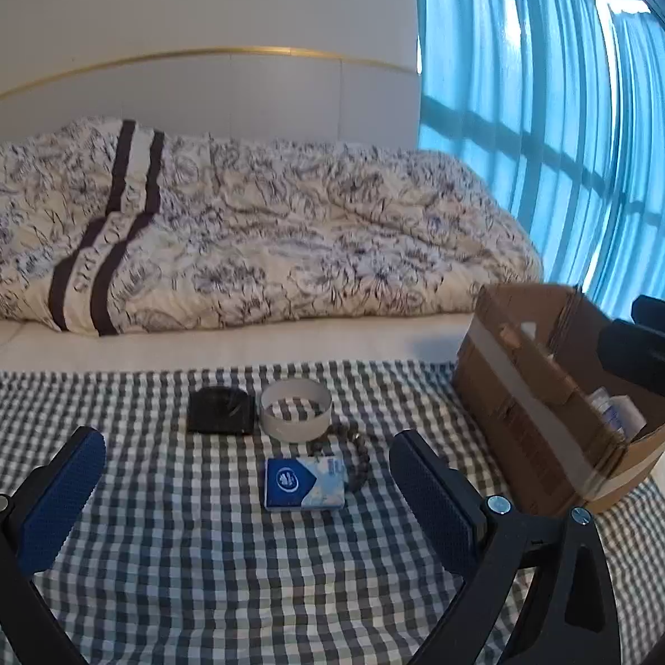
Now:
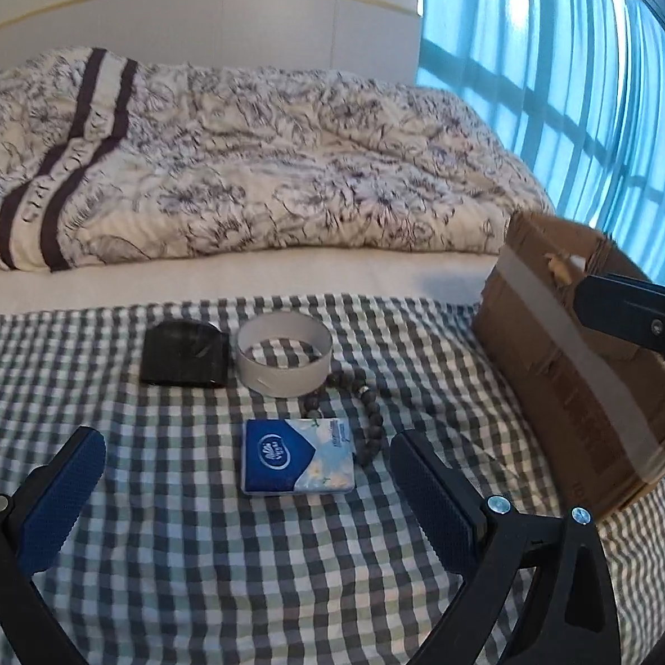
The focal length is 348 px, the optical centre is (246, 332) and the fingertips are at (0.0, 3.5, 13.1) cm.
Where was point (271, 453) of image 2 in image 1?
[285, 481]
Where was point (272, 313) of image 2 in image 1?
[287, 379]
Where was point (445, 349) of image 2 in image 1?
[424, 402]
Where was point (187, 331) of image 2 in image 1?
[222, 394]
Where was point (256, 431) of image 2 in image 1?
[274, 466]
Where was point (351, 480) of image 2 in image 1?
[342, 499]
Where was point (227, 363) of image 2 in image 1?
[253, 418]
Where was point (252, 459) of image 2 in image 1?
[272, 485]
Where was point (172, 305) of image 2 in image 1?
[208, 371]
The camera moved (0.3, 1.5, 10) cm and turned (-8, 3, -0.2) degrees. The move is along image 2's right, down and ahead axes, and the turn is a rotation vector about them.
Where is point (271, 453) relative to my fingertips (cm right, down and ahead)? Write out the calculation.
Match in image 1: (285, 481)
Lens distortion: too large to triangulate
Depth by eye ~ 21.6 cm
Right of the camera ~ 1.7 cm
Down from the camera ~ 7.9 cm
From the fingertips = (right, down, depth) - fingertips = (1.7, 7.9, 21.6) - (0.0, 3.5, 13.1) = (1.7, 4.4, 8.5) cm
Would closing now pinch that exact spot? no
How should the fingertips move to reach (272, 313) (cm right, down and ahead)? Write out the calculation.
Match in image 1: (287, 379)
Lens distortion: small
Without the rotation = (287, 379) rotated by (8, -3, 0.2) degrees = (268, 330)
Parallax in y = 330 - 313 = 17 px
Pixels from centre = 330 - 332 = -2 px
Depth = (focal length * move down - pixels from centre * move ahead) / parallax = (348 * 1.5 - (-2) * 10) / 17 = (522 - (-20)) / 17 = 542 / 17 = 31.9 cm
Right of the camera = (x - centre x) * depth / focal length = (272 - 246) * 31.9 / 348 = 2.4 cm
Down from the camera = (y - centre y) * depth / focal length = (313 - 332) * 31.9 / 348 = -1.7 cm
From the fingertips = (right, down, depth) - fingertips = (2.4, -1.7, 31.9) - (0.0, 3.5, 13.1) = (2.4, -5.2, 18.8) cm
Would closing now pinch that exact spot? no
